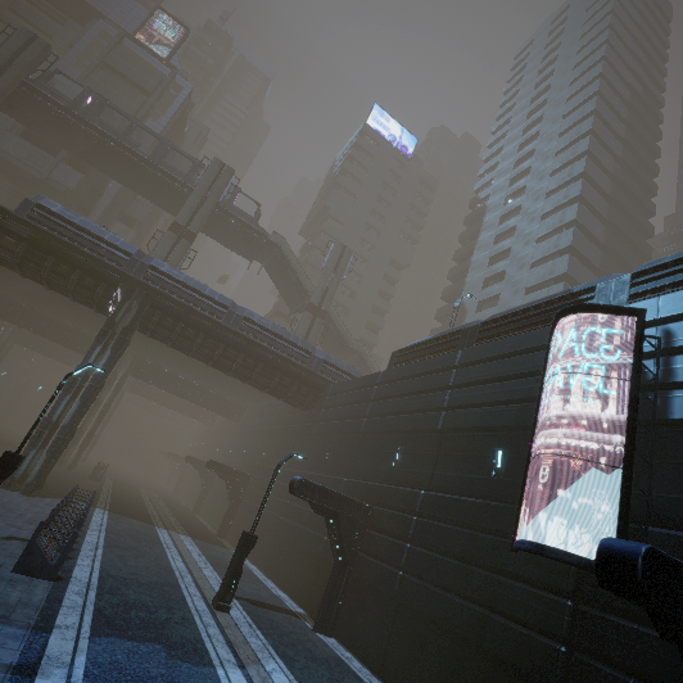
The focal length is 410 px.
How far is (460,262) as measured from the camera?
51.5m

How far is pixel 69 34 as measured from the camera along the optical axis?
53.3 m

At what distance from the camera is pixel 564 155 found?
142 feet

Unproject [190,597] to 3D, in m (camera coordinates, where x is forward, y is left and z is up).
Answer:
(13.56, 5.10, -8.67)

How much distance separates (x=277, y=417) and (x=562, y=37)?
63543 mm

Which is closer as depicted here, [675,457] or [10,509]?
[675,457]

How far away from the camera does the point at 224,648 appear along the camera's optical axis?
10358 mm

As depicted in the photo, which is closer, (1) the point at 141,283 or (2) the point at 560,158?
(1) the point at 141,283

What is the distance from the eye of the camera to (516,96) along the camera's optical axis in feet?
199

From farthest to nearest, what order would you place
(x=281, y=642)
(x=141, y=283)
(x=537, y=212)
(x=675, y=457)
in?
(x=537, y=212) → (x=141, y=283) → (x=281, y=642) → (x=675, y=457)

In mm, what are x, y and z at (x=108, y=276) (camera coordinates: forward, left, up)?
(23159, 12940, 3553)

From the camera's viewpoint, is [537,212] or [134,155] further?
[537,212]

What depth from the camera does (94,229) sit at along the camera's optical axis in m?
23.3

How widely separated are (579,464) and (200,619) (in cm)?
1163

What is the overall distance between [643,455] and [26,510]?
72.6ft

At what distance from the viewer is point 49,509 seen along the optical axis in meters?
18.9

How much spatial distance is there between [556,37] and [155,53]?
5484 centimetres

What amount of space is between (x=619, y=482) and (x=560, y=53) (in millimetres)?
65756

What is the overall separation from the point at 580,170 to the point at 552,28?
37378 mm

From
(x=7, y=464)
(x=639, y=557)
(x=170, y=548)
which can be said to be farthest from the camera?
(x=170, y=548)

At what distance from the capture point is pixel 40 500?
20.1 metres

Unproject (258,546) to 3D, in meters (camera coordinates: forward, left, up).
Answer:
(25.17, 5.18, -12.82)

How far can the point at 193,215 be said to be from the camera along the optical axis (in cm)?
3721
